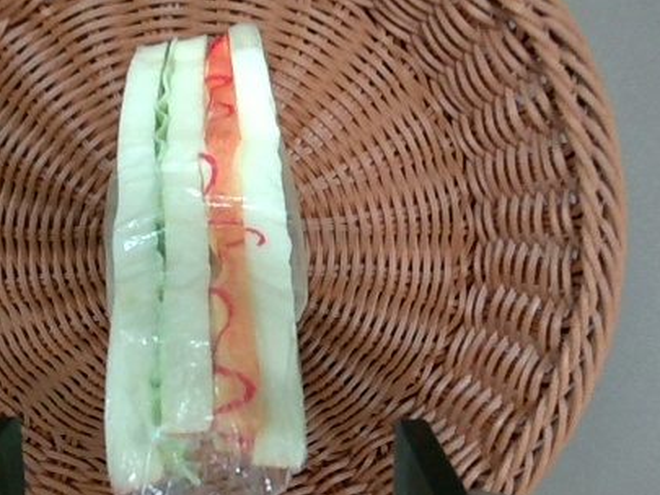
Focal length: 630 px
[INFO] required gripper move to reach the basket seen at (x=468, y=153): Right by 9.5 cm, then up by 6.6 cm, then forward by 9.6 cm.
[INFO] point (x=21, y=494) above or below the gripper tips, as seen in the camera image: Below.
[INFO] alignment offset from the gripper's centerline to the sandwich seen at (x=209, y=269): Left by 0.1 cm, then up by 4.2 cm.
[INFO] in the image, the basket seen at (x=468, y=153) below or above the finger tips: Above.
